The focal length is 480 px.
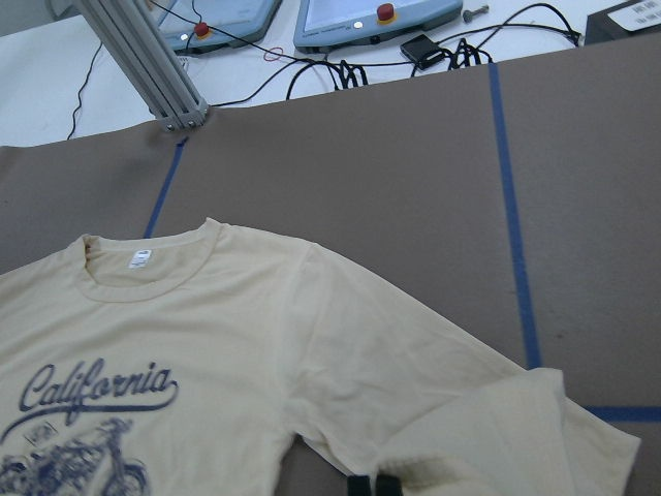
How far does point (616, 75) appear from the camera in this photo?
491 mm

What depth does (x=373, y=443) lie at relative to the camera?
1.160ft

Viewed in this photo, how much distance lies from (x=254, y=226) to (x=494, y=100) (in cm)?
29.4

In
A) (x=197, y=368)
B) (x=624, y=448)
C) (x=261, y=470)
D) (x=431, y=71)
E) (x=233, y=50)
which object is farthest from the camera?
(x=233, y=50)

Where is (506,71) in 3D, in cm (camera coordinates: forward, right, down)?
(54.1, 19.8, -19.8)

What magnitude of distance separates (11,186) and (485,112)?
26.28 inches

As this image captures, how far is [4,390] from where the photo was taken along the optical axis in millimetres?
483

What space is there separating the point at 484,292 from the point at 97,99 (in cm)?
93.2

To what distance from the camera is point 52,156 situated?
71.7 centimetres

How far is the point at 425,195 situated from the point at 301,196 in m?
0.14

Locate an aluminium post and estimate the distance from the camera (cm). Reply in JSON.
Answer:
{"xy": [145, 61], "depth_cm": 57.5}

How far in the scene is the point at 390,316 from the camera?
408 mm

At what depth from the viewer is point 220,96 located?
2.879 feet

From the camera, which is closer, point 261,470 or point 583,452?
point 583,452

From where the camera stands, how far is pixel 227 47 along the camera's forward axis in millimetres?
970

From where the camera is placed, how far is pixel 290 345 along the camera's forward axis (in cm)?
42.0

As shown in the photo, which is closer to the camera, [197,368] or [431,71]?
[197,368]

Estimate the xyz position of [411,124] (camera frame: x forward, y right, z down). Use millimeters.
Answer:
(535, 89, -137)
